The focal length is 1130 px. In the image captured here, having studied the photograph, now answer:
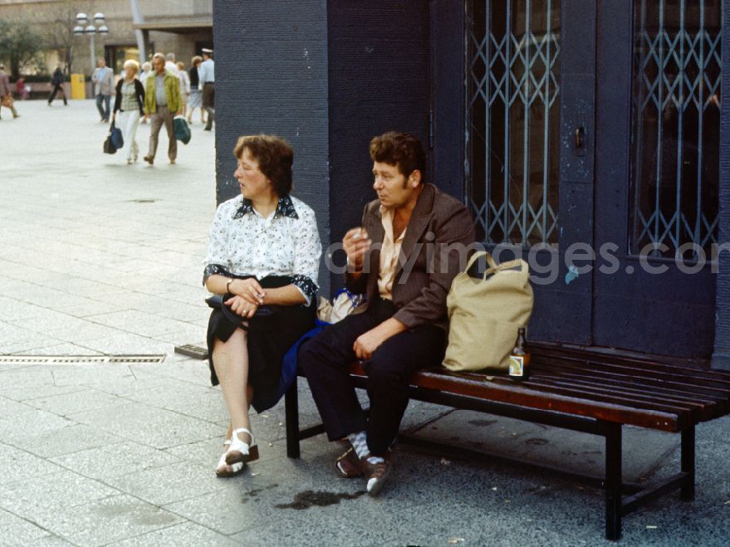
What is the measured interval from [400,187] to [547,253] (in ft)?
7.23

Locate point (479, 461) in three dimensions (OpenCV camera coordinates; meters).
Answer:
(0.53, 0.87, 5.18)

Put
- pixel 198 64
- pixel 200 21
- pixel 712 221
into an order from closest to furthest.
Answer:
pixel 712 221
pixel 198 64
pixel 200 21

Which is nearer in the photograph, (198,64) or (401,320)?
(401,320)

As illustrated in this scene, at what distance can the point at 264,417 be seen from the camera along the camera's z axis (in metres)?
6.16

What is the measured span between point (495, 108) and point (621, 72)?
3.10 ft

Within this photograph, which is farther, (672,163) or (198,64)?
(198,64)

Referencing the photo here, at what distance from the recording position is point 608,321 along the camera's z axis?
691 cm

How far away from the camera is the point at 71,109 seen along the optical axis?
152 ft

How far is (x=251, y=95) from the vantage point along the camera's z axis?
24.1 ft

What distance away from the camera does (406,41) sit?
24.1ft

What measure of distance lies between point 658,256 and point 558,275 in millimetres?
670

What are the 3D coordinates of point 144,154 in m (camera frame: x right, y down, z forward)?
(-4.39, -2.36, 22.54)

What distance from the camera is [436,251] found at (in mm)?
5105

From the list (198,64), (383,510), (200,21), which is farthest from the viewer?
(200,21)

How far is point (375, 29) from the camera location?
7199mm

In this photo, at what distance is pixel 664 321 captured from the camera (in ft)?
21.8

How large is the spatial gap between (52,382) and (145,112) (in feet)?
44.1

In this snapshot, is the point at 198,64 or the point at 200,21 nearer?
the point at 198,64

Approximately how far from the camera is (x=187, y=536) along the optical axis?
175 inches

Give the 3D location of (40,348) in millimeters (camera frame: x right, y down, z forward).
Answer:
(-2177, 501, 7612)

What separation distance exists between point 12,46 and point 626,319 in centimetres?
6144

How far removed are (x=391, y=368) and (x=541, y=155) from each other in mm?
2754
